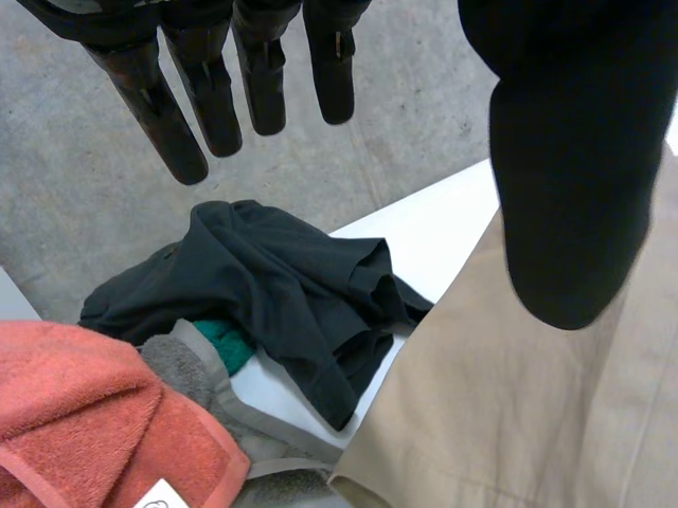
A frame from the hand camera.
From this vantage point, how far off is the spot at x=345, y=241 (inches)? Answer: 16.0 in
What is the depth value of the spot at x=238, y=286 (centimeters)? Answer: 37.8 cm
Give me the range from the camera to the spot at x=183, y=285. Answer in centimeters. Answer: 38.2 cm
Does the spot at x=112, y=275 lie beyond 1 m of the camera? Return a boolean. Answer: False
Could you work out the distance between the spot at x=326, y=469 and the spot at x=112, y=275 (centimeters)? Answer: 53.6 cm
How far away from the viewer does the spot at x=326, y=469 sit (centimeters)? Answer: 25.4 cm
